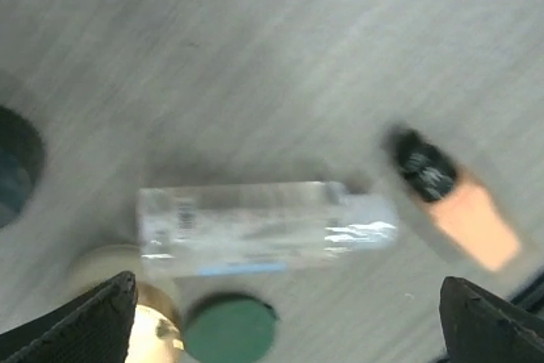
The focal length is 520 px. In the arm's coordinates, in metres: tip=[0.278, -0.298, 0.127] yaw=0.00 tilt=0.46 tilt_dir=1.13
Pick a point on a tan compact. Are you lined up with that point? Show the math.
Tan compact: at (459, 205)
Where the gripper would land: (246, 150)
Offset right in the picture: about 0.099 m
Offset up in the picture: about -0.024 m
Picture right, in the arm's axes = (cos(yaw), sin(yaw)) = (cos(0.00), sin(0.00)) = (1.000, 0.000)
Picture up, in the arm's axes = (-sin(yaw), cos(yaw)) = (0.000, 1.000)
Move = offset right * picture right + offset up * picture up = 0.099 * (1.000, 0.000) + (-0.024) * (0.000, 1.000) = (0.099, -0.024) m
Target = tip + move = (0.278, -0.298) + (0.099, -0.024) = (0.377, -0.322) m
Distance to move = sqrt(0.099^2 + (-0.024)^2) = 0.102 m
Lined up (within 0.02 m)? 0.102 >= 0.02, so no
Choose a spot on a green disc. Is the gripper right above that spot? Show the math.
Green disc: at (229, 334)
Where the gripper would land: (246, 150)
Offset right in the picture: about -0.015 m
Offset up in the picture: about -0.104 m
Picture right, in the arm's axes = (cos(yaw), sin(yaw)) = (cos(0.00), sin(0.00)) = (1.000, 0.000)
Picture up, in the arm's axes = (-sin(yaw), cos(yaw)) = (0.000, 1.000)
Move = offset right * picture right + offset up * picture up = -0.015 * (1.000, 0.000) + (-0.104) * (0.000, 1.000) = (-0.015, -0.104) m
Target = tip + move = (0.278, -0.298) + (-0.015, -0.104) = (0.263, -0.402) m
Distance to move = sqrt((-0.015)^2 + (-0.104)^2) = 0.105 m
Lined up (within 0.02 m)? 0.105 >= 0.02, so no
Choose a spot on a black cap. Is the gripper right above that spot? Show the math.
Black cap: at (430, 172)
Where the gripper would land: (246, 150)
Offset right in the picture: about 0.084 m
Offset up in the picture: about -0.008 m
Picture right, in the arm's axes = (cos(yaw), sin(yaw)) = (cos(0.00), sin(0.00)) = (1.000, 0.000)
Picture up, in the arm's axes = (-sin(yaw), cos(yaw)) = (0.000, 1.000)
Move = offset right * picture right + offset up * picture up = 0.084 * (1.000, 0.000) + (-0.008) * (0.000, 1.000) = (0.084, -0.008) m
Target = tip + move = (0.278, -0.298) + (0.084, -0.008) = (0.362, -0.306) m
Distance to move = sqrt(0.084^2 + (-0.008)^2) = 0.084 m
Lined up (within 0.02 m)? 0.084 >= 0.02, so no
